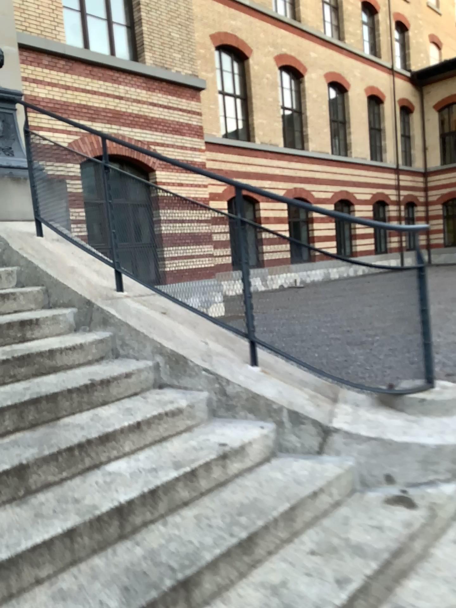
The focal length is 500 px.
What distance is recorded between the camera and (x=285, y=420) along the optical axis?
2.36 metres

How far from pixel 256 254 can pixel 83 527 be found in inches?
60.7

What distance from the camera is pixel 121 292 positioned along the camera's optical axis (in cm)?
318

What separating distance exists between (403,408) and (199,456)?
1.14 metres

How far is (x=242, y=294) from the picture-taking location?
270cm

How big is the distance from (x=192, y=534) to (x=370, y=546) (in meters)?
0.66

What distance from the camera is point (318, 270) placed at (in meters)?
2.57

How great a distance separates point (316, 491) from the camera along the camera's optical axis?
203cm

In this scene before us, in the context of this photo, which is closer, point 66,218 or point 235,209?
point 235,209

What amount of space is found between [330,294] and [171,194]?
1073mm

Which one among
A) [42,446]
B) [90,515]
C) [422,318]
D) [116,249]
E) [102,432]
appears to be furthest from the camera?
[116,249]

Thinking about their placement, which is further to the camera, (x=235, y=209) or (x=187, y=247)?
(x=187, y=247)

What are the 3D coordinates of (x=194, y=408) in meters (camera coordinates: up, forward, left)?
(-0.54, 2.42, 0.16)

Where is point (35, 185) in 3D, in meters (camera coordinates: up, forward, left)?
(0.85, 3.78, 1.45)

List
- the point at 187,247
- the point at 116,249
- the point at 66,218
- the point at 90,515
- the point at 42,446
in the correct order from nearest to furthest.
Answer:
1. the point at 90,515
2. the point at 42,446
3. the point at 187,247
4. the point at 116,249
5. the point at 66,218

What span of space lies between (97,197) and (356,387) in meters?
2.00

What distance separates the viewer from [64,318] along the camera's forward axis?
9.63 ft

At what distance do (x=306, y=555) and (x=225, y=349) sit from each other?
1225 millimetres

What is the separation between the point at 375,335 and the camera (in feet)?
8.46

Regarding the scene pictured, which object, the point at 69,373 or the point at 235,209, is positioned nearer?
the point at 69,373

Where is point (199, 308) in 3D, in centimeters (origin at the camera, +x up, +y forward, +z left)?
(-7, 286, 16)

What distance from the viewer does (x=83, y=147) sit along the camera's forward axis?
341 cm

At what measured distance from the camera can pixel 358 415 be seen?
243cm
